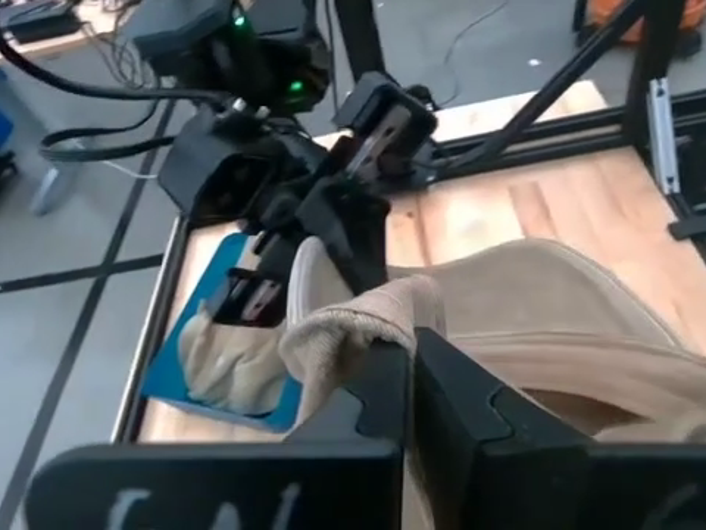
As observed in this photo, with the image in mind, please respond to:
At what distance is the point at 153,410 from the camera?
0.631 metres

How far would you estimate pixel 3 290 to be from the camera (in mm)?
2347

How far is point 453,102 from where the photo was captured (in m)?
2.446

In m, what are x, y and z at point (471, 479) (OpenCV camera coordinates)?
(0.016, 0.029, 0.063)

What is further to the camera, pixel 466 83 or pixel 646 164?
pixel 466 83

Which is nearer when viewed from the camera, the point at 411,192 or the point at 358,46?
the point at 358,46

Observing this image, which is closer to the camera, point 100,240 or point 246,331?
point 246,331

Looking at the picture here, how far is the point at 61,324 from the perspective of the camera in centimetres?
209.1

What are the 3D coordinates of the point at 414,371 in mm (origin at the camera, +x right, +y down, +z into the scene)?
(12, 20, 89)

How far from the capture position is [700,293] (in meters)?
0.546

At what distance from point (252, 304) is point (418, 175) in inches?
19.74

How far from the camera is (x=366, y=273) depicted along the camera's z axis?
0.852ft

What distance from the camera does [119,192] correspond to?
267.6cm

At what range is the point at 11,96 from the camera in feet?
8.550

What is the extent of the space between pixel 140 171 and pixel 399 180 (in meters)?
2.404

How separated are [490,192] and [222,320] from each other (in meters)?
0.532

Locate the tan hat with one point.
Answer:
(555,318)

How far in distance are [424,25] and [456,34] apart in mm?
281
